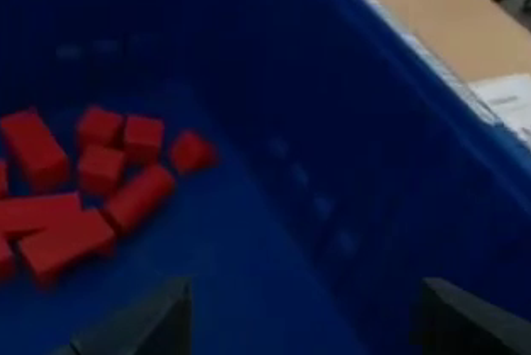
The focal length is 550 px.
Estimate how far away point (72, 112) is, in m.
0.492
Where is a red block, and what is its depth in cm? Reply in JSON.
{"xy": [36, 152], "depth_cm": 42.2}
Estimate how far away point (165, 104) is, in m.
0.521
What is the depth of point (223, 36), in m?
0.464
